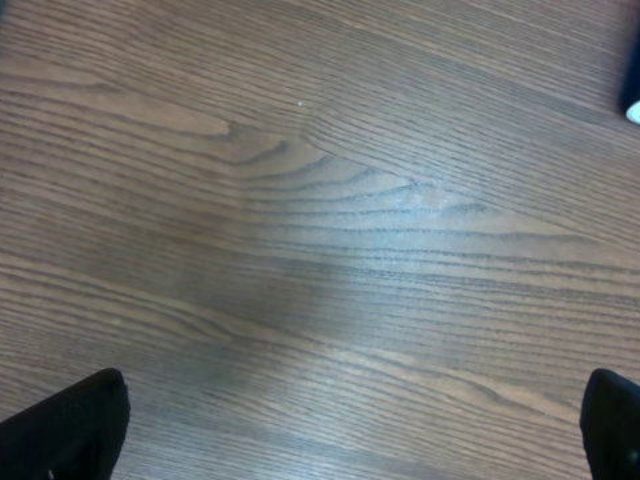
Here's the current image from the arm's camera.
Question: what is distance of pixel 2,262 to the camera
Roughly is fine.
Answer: 29 centimeters

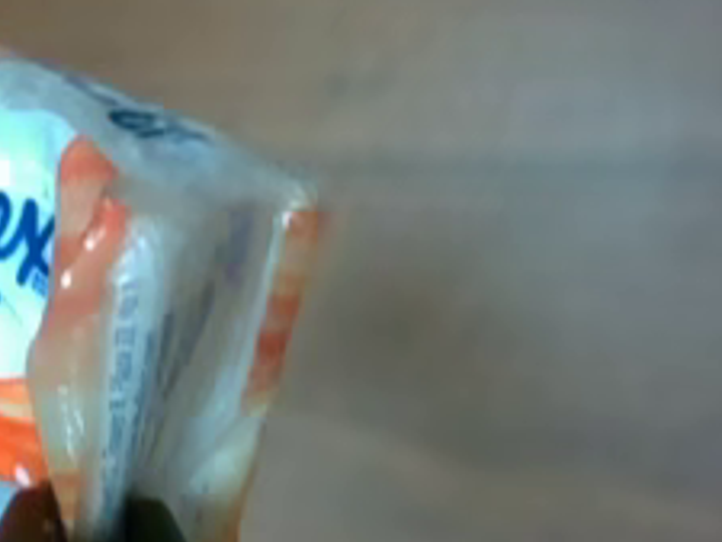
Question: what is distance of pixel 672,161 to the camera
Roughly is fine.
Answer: 36 centimeters

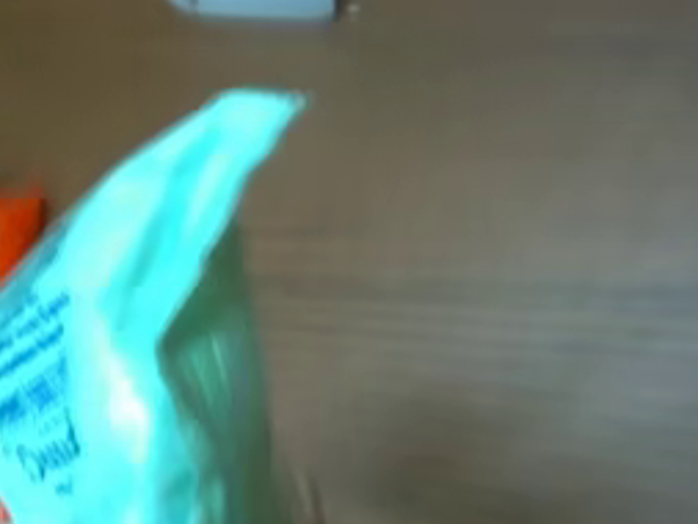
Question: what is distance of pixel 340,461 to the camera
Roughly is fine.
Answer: 39 centimeters

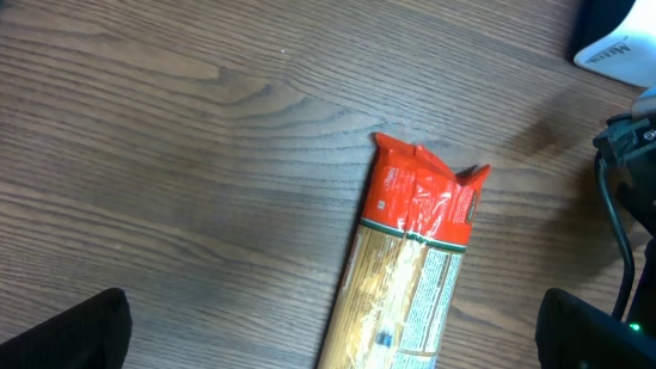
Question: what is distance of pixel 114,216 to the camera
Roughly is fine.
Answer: 28 centimeters

